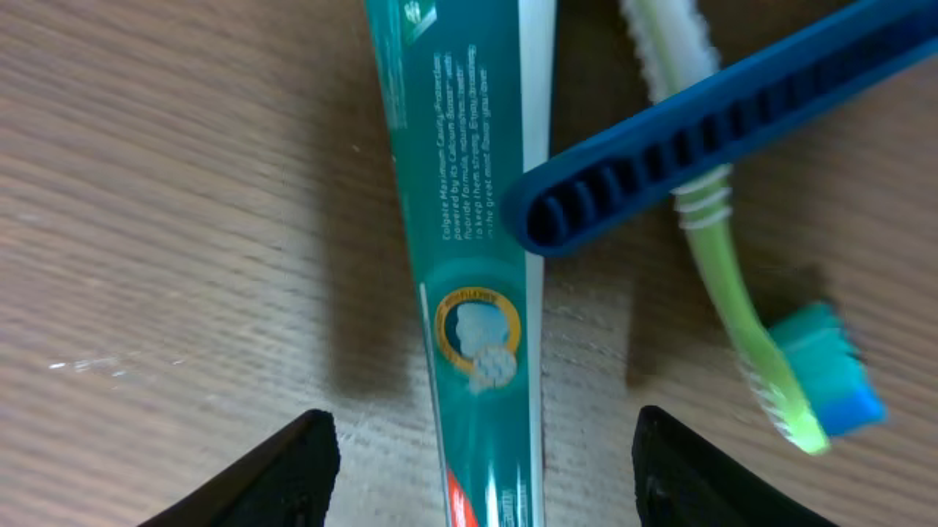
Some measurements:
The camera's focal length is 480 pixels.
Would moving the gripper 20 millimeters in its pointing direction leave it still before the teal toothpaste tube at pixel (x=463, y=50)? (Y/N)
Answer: N
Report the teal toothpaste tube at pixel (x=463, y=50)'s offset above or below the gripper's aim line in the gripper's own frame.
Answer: up: 70 millimeters
